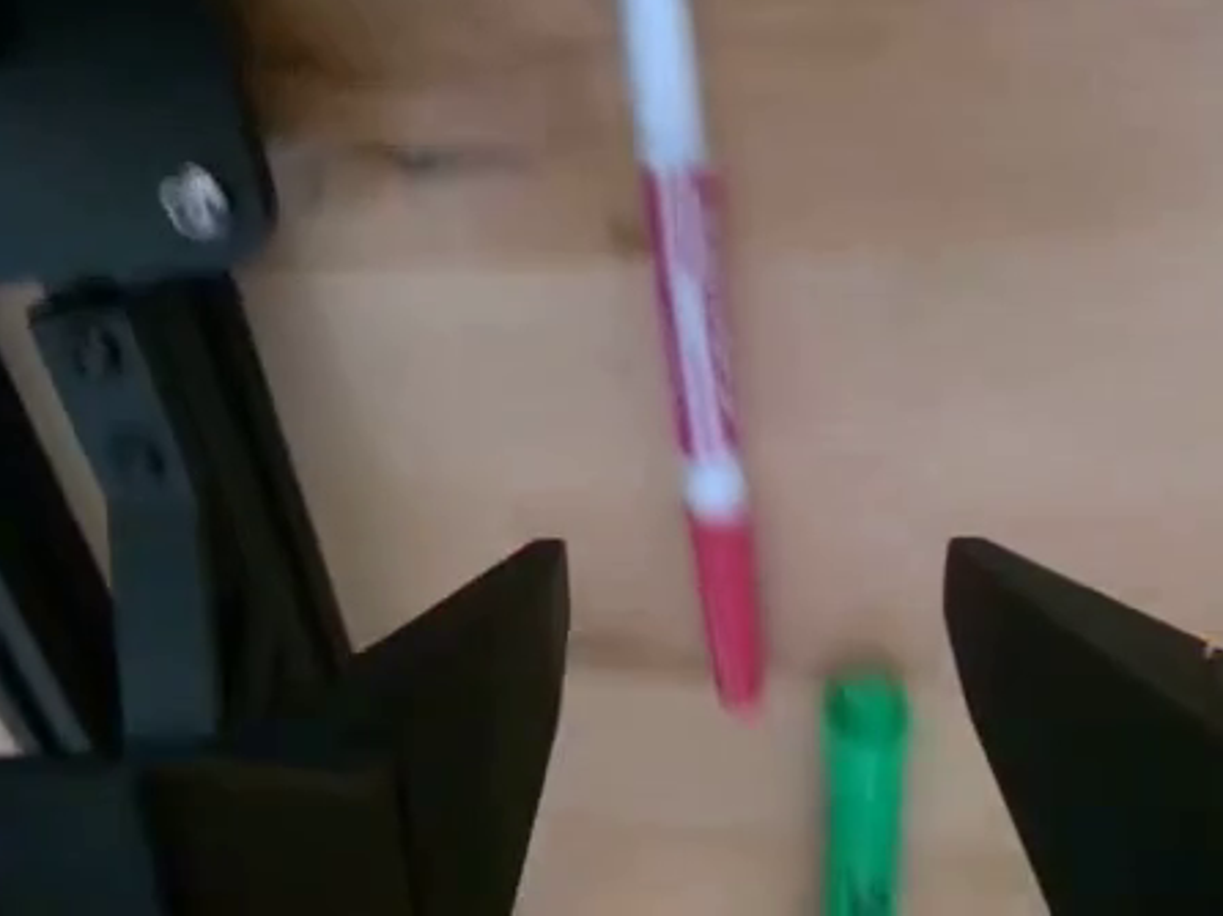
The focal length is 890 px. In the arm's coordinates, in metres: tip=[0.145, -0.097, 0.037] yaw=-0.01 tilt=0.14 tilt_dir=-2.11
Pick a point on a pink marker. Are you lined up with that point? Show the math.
Pink marker: at (681, 303)
Where the gripper would land: (765, 393)
Offset right in the picture: about -0.014 m
Offset up in the picture: about 0.018 m
Picture right, in the arm's axes = (cos(yaw), sin(yaw)) = (cos(-0.01), sin(-0.01)) = (1.000, -0.010)
Picture up, in the arm's axes = (-sin(yaw), cos(yaw)) = (0.010, 1.000)
Move = offset right * picture right + offset up * picture up = -0.014 * (1.000, -0.010) + 0.018 * (0.010, 1.000) = (-0.014, 0.018) m
Target = tip + move = (0.145, -0.097) + (-0.014, 0.018) = (0.131, -0.079) m
Distance to move = sqrt((-0.014)^2 + 0.018^2) = 0.023 m
Lined up (within 0.02 m)? 0.023 >= 0.02, so no
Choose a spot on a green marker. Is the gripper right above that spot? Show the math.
Green marker: at (862, 700)
Where the gripper would land: (765, 393)
Offset right in the picture: about 0.023 m
Offset up in the picture: about -0.068 m
Picture right, in the arm's axes = (cos(yaw), sin(yaw)) = (cos(-0.01), sin(-0.01)) = (1.000, -0.010)
Picture up, in the arm's axes = (-sin(yaw), cos(yaw)) = (0.010, 1.000)
Move = offset right * picture right + offset up * picture up = 0.023 * (1.000, -0.010) + (-0.068) * (0.010, 1.000) = (0.022, -0.068) m
Target = tip + move = (0.145, -0.097) + (0.022, -0.068) = (0.167, -0.165) m
Distance to move = sqrt(0.022^2 + (-0.068)^2) = 0.071 m
Lined up (within 0.02 m)? 0.071 >= 0.02, so no
